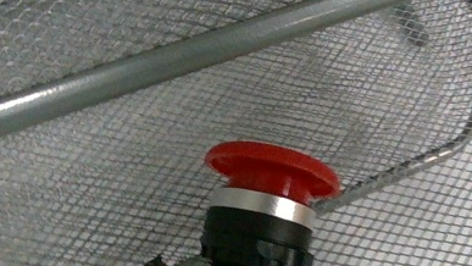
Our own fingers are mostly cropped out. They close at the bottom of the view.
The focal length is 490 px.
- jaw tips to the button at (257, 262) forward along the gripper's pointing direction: 12 mm
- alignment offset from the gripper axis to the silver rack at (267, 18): left 15 mm, then up 38 mm
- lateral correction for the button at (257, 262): left 17 mm
